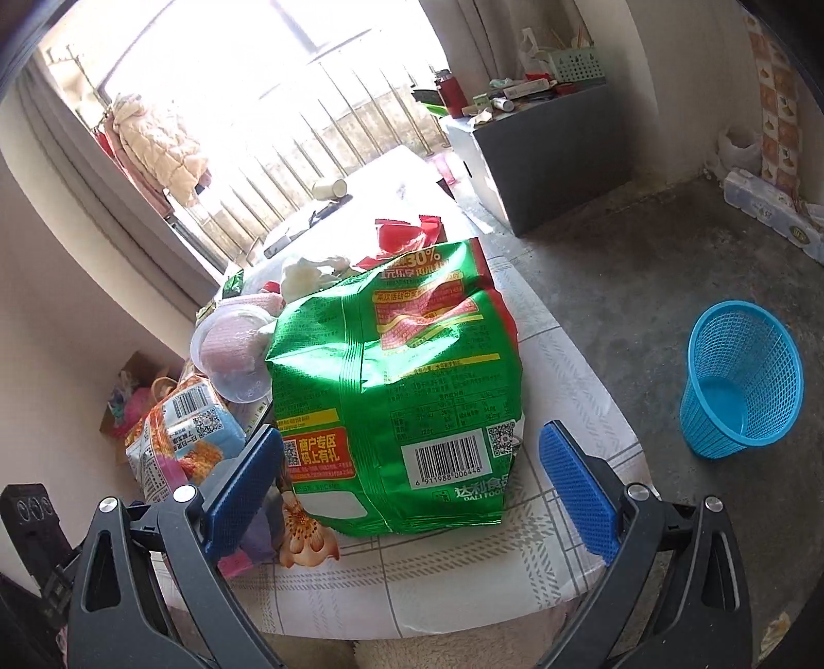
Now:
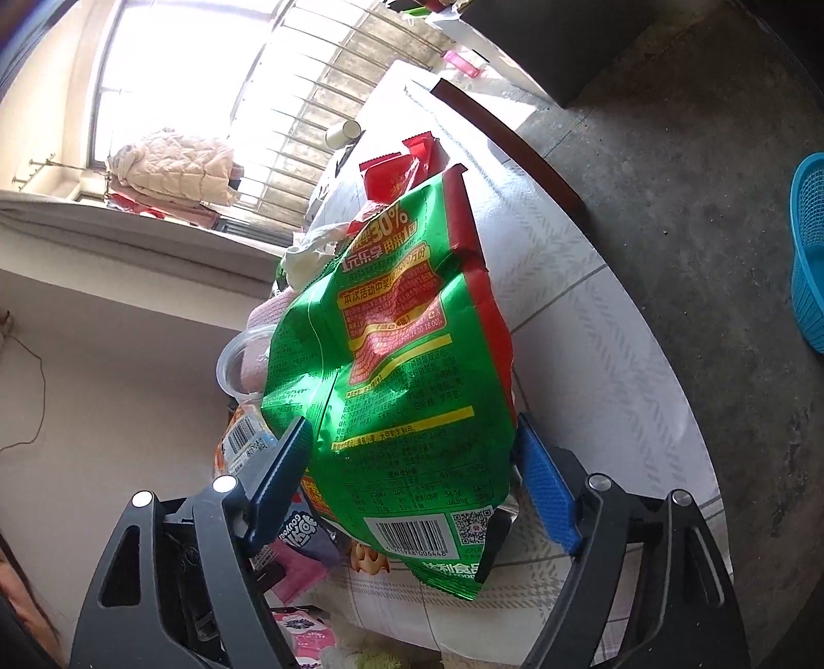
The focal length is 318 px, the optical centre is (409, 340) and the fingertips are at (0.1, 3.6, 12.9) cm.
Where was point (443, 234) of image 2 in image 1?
[472, 268]
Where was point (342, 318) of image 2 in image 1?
[374, 308]
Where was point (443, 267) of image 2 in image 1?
[469, 285]
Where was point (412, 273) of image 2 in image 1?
[445, 286]
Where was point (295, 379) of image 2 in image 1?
[310, 348]
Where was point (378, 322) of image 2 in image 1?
[408, 314]
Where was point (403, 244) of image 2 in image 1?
[433, 272]
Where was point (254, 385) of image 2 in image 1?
[216, 361]
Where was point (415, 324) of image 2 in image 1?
[449, 312]
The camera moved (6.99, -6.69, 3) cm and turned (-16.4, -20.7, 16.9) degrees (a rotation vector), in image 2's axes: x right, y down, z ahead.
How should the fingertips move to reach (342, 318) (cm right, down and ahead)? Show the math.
Same point in image 1: (374, 308)
Lens distortion: small
Without the rotation = (374, 308) rotated by (16.4, 20.7, -16.9) degrees = (468, 204)
Shift in x = 468 - 342 = 126 px
Pixels from centre = 468 - 409 = 59 px
Depth = (focal length * move right - pixels from centre * move ahead) / shift = (318 * 6.99 - 59 * 3) / 126 = (2222.82 - 177) / 126 = 2045.82 / 126 = 16.2 cm
Right of the camera = (x - centre x) * depth / focal length = (342 - 409) * 16.2 / 318 = -3.4 cm
Down from the camera = (y - centre y) * depth / focal length = (318 - 340) * 16.2 / 318 = -1.1 cm
From the fingertips = (right, down, depth) - fingertips = (-3.4, -1.1, 16.2) - (0.1, 3.6, 12.9) = (-3.5, -4.7, 3.3) cm
Would the fingertips close on that exact spot? no
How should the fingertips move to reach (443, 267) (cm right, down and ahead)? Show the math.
Same point in image 1: (469, 285)
Lens distortion: small
Without the rotation = (469, 285) rotated by (16.4, 20.7, -16.9) degrees = (576, 127)
Shift in y = 127 - 267 = -140 px
Pixels from centre = 127 - 340 = -213 px
Depth = (focal length * move down - pixels from centre * move ahead) / shift = (318 * (-6.69) - (-213) * 3) / (-140) = (-2127.42 - (-639)) / (-140) = -1488.42 / (-140) = 10.6 cm
Right of the camera = (x - centre x) * depth / focal length = (443 - 409) * 10.6 / 318 = 1.1 cm
Down from the camera = (y - centre y) * depth / focal length = (267 - 340) * 10.6 / 318 = -2.4 cm
From the fingertips = (right, down, depth) - fingertips = (1.1, -2.4, 10.6) - (0.1, 3.6, 12.9) = (1.0, -6.0, -2.3) cm
Would the fingertips close on that exact spot? no
